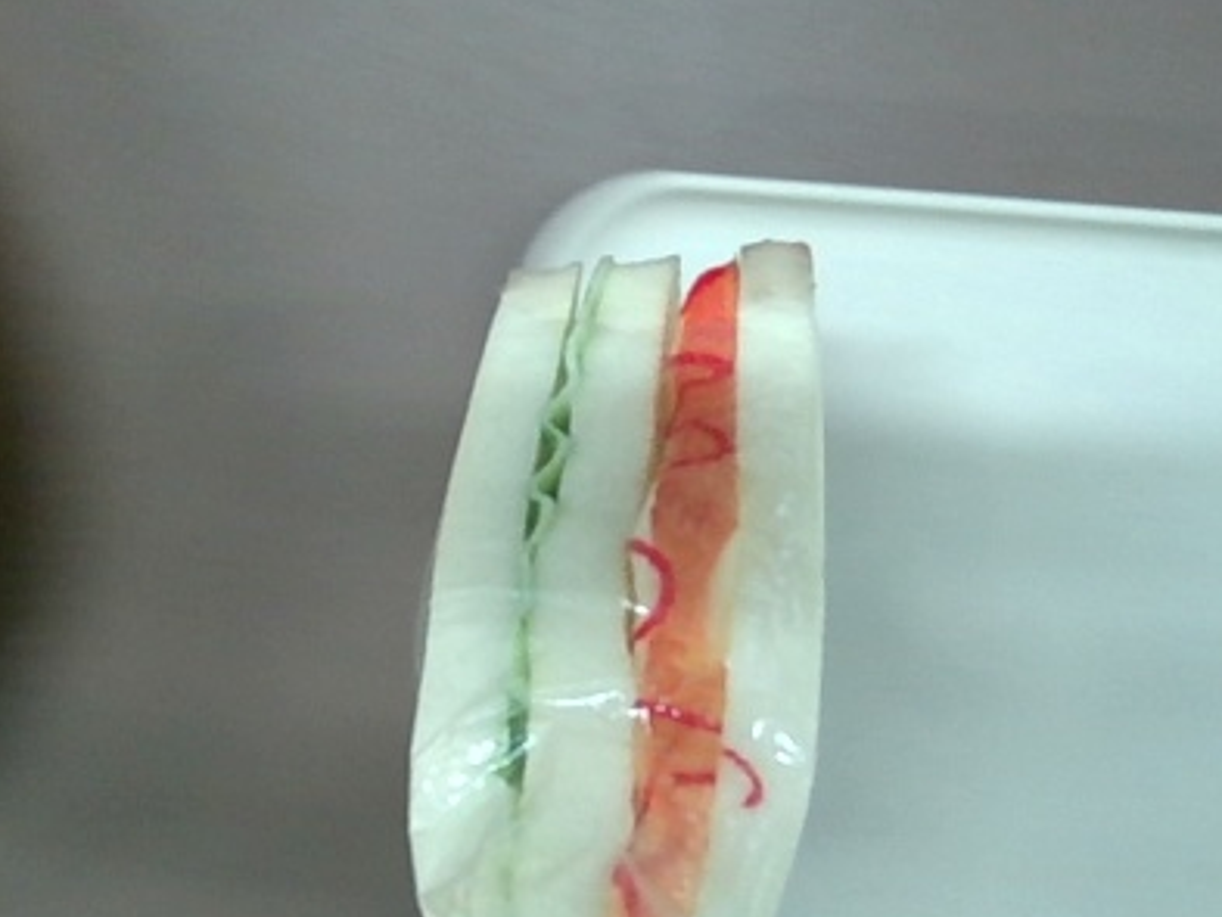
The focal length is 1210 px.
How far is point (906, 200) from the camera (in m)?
0.276
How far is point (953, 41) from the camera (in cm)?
26.8
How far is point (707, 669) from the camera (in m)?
0.131
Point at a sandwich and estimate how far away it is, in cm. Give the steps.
Location: (626, 735)
Edges: (410, 770), (808, 791)
Apparent span = √((808 - 410)² + (791 - 770)²) = 399 px
Physical span ≈ 4.3 cm
Depth = focal length · physical span / apparent span = 1210 · 4.3 / 399 = 13.0 cm
